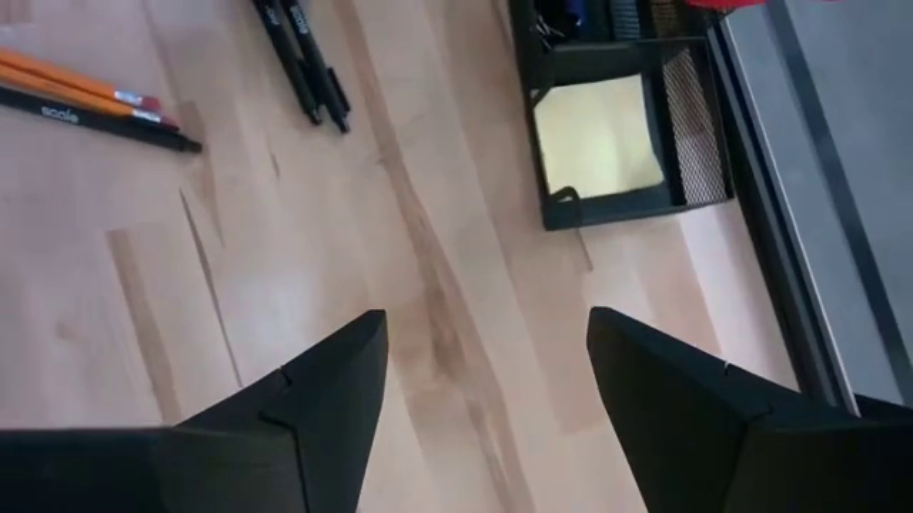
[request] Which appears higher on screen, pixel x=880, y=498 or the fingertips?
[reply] the fingertips
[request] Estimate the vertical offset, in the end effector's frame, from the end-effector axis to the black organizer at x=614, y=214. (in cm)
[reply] 2.6 centimetres down
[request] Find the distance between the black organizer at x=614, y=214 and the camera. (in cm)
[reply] 30.6 centimetres
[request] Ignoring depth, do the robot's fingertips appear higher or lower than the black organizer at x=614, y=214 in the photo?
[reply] lower
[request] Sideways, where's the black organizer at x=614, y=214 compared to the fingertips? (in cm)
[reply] 9.2 centimetres to the right
